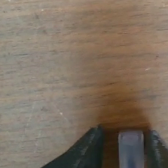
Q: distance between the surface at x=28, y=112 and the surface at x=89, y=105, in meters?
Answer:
0.031 meters.
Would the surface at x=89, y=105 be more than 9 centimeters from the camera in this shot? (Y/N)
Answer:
Y.
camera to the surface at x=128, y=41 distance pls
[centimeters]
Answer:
14.2 centimeters.
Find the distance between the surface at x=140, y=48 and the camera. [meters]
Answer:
0.142 meters.
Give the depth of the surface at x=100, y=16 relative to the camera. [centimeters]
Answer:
14.1 centimeters.
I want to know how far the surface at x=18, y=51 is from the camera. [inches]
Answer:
5.9 inches.
